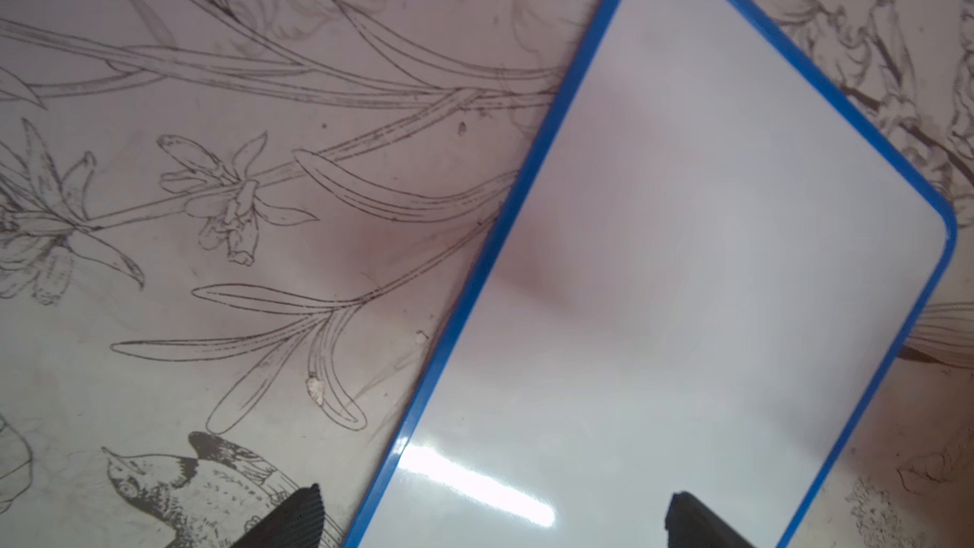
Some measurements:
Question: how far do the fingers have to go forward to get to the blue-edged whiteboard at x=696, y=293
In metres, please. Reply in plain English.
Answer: The forward distance from the fingertips along the gripper's axis to the blue-edged whiteboard at x=696, y=293 is 0.08 metres.

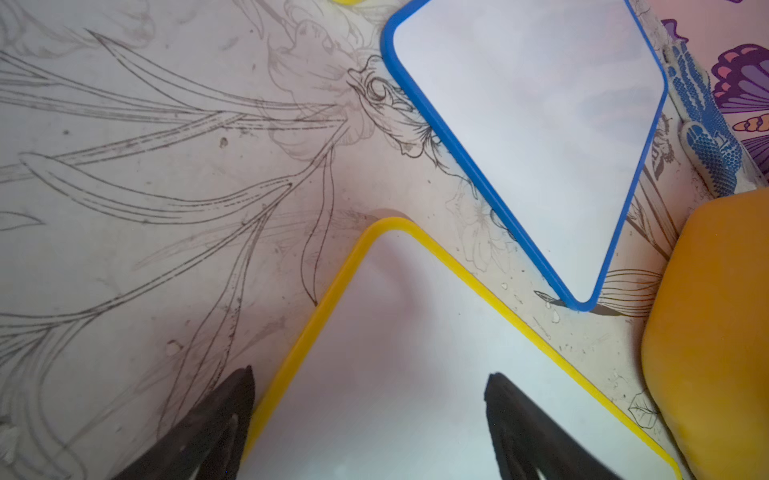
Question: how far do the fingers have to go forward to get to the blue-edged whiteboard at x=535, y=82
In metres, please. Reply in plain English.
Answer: The forward distance from the fingertips along the gripper's axis to the blue-edged whiteboard at x=535, y=82 is 0.15 metres.

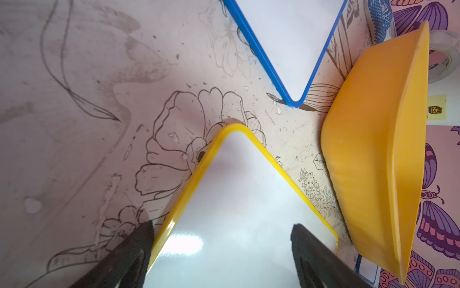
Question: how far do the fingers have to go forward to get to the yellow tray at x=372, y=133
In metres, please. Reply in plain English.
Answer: The forward distance from the fingertips along the gripper's axis to the yellow tray at x=372, y=133 is 0.08 metres.

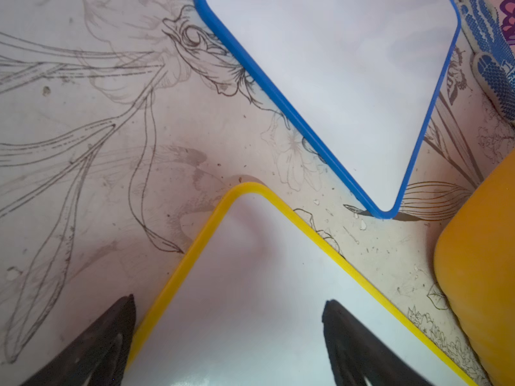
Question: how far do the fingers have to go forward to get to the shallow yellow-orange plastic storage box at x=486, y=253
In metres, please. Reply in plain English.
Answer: The forward distance from the fingertips along the gripper's axis to the shallow yellow-orange plastic storage box at x=486, y=253 is 0.05 metres.

